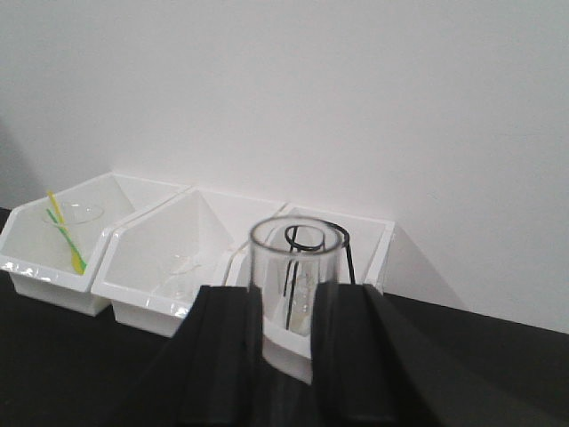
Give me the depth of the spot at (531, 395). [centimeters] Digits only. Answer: 47.0
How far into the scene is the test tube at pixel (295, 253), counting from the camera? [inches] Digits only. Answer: 4.5
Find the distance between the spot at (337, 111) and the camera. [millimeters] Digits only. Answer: 587
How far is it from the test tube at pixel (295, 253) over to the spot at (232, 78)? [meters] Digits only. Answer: 0.547
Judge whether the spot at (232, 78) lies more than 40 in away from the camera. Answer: No.
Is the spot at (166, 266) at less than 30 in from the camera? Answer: Yes.
